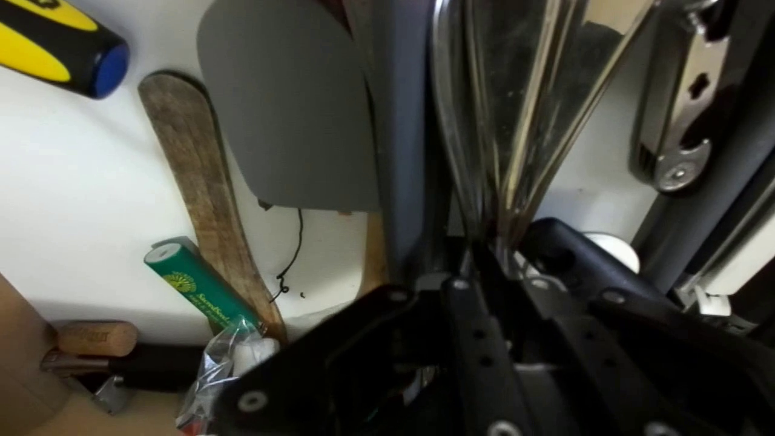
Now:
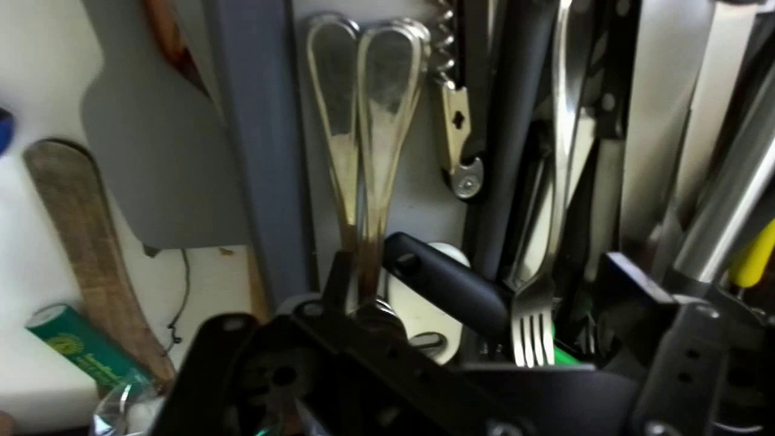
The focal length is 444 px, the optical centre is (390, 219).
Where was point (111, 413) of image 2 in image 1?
[219, 353]
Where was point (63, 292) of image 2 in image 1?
[179, 232]
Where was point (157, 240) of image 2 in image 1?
[272, 196]
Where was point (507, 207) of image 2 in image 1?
[721, 207]
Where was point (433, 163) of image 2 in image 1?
[627, 138]
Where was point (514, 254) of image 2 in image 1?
[704, 262]
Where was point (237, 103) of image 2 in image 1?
[398, 52]
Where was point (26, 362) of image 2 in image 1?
[146, 286]
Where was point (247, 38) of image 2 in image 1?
out of view
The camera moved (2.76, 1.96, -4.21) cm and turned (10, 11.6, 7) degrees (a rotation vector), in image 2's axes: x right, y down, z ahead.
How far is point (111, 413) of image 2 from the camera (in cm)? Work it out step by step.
In image 1: (219, 353)
Lens distortion: small
Corrected for the turn = (219, 353) rotated by (-10, -11.6, -7) degrees = (113, 495)
Shift in y = 495 - 413 = 82 px
Pixels from centre = 495 - 219 = 276 px
Depth = (focal length × move down - pixels from centre × move ahead) / shift = (444 × 1.96 - 276 × (-4.21)) / 82 = (870.24 - (-1161.96)) / 82 = 2032.2 / 82 = 24.8 cm
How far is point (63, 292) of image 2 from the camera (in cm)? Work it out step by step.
In image 1: (179, 232)
Lens distortion: small
Corrected for the turn = (179, 232) rotated by (-10, -11.6, -7) degrees = (56, 354)
Shift in y = 354 - 292 = 62 px
Pixels from centre = 354 - 219 = 135 px
Depth = (focal length × move down - pixels from centre × move ahead) / shift = (444 × 1.96 - 135 × (-4.21)) / 62 = (870.24 - (-568.35)) / 62 = 1438.59 / 62 = 23.2 cm
